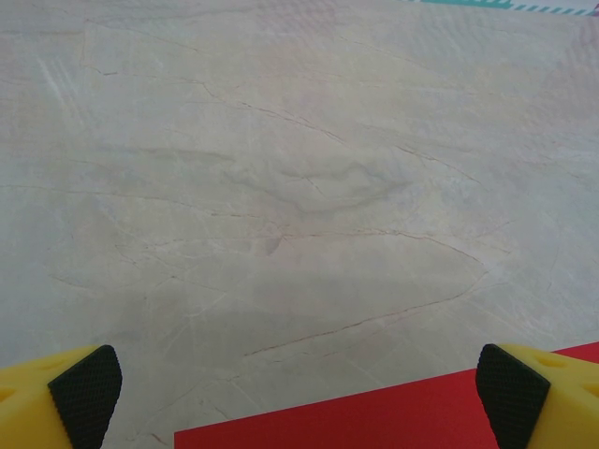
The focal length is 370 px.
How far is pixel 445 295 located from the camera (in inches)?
6.42

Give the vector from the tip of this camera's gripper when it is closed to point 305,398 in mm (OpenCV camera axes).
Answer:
(3, 28, 42)

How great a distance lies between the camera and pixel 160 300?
0.154 metres

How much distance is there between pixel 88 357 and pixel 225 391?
6.6 cm

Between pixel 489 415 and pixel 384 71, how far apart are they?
9.42 inches

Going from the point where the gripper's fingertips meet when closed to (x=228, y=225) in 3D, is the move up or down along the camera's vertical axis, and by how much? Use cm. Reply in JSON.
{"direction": "up", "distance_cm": 3.5}

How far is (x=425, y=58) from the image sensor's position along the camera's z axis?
11.04 inches

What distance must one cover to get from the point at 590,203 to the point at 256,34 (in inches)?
9.94

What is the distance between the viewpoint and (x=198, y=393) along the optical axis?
0.438ft

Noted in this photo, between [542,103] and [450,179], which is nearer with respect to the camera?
[450,179]

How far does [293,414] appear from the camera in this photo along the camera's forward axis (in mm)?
131

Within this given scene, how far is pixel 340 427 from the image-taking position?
0.426ft

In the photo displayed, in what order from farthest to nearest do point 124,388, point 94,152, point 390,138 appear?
point 390,138
point 94,152
point 124,388

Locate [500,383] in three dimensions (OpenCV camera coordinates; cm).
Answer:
(4.7, 3.6, 8.4)

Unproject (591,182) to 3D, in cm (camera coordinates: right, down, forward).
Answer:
(17.2, -2.5, 21.1)

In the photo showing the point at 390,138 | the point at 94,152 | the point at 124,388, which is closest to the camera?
the point at 124,388

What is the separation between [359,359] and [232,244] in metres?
0.075

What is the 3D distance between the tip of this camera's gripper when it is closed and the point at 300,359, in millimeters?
53

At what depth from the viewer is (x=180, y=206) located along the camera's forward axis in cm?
18.4

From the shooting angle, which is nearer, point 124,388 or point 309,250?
point 124,388

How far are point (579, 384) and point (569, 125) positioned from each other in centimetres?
23.6

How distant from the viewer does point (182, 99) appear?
0.234 meters

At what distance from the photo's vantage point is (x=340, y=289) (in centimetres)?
16.2

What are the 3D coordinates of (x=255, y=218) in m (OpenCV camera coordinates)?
(-0.019, -0.004, 0.182)

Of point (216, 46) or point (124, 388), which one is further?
point (216, 46)

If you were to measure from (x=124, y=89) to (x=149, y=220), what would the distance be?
0.113 m

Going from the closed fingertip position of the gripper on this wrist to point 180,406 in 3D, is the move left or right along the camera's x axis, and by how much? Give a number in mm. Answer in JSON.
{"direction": "left", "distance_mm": 42}
